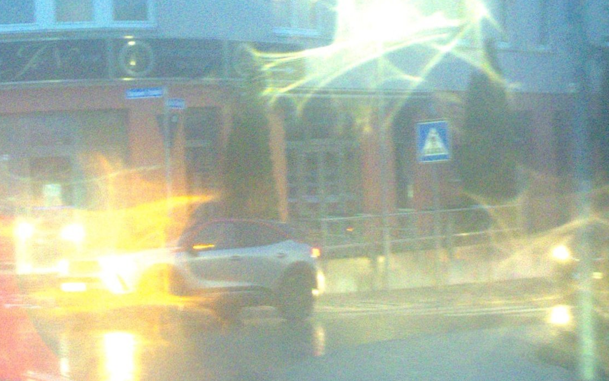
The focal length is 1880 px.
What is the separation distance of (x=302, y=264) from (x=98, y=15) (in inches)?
361

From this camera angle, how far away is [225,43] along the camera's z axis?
116 ft

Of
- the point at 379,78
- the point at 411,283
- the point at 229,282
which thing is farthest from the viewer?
the point at 379,78

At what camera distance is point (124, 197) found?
35.6m

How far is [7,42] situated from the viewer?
112 ft

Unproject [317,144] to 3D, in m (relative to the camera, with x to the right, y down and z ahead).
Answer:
(0.26, -0.92, 38.04)

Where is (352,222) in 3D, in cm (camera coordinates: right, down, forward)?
(92, 61, 3596)

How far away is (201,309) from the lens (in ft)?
97.0

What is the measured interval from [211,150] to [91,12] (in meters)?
6.63

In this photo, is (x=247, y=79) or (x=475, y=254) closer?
(x=247, y=79)

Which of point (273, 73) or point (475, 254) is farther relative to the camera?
point (475, 254)

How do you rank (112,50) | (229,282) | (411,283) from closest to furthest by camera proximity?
(229,282) → (112,50) → (411,283)

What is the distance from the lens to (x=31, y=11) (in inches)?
1345

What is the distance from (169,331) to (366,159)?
14.8m

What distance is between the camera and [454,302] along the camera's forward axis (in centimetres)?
3347

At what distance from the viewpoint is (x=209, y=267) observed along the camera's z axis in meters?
26.2

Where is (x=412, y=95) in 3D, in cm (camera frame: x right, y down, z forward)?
(205, -178, 3589)

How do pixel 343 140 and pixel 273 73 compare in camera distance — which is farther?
pixel 343 140

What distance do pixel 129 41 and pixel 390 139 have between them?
31.2 feet

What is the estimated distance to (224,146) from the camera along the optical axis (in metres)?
40.0

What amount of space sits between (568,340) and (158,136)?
1944 cm

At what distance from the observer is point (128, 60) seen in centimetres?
3416

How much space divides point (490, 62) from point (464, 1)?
1729 mm
